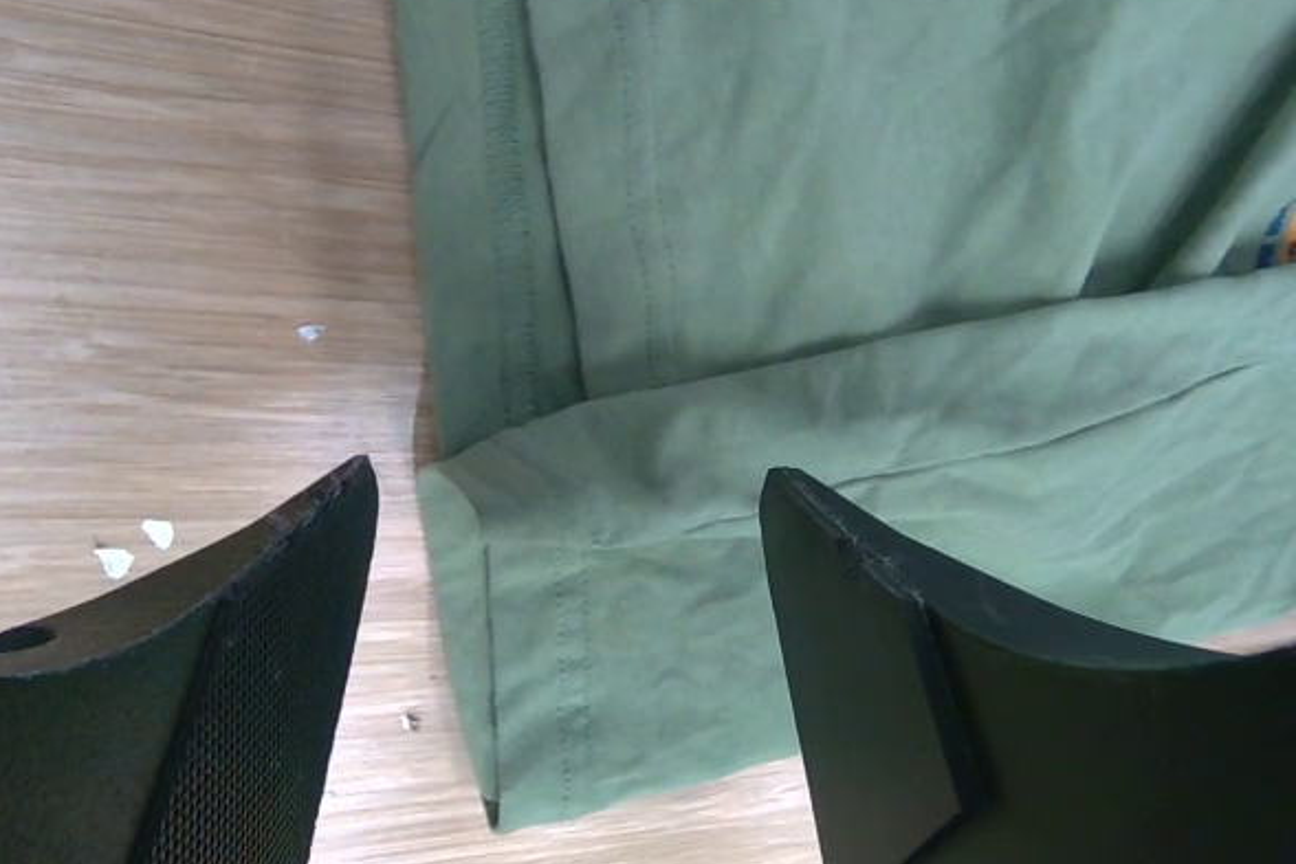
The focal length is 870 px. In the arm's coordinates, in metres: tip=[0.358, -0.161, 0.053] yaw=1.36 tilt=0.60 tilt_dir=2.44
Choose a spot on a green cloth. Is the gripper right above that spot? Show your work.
Green cloth: at (868, 168)
Going straight down, the gripper lands at: (531, 418)
Offset right in the image ≈ 0.079 m
Offset up in the image ≈ 0.047 m
Image right, in the arm's axes = (cos(yaw), sin(yaw)) = (cos(1.36), sin(1.36)) = (0.209, 0.978)
Image up, in the arm's axes = (-sin(yaw), cos(yaw)) = (-0.978, 0.209)
Move = offset right * image right + offset up * image up = 0.079 * (0.209, 0.978) + 0.047 * (-0.978, 0.209) = (-0.029, 0.087) m
New position = tip + move = (0.358, -0.161) + (-0.029, 0.087) = (0.329, -0.074) m
Distance to move = sqrt((-0.029)^2 + 0.087^2) = 0.092 m
Lined up (within 0.02 m)? 0.092 >= 0.02, so no
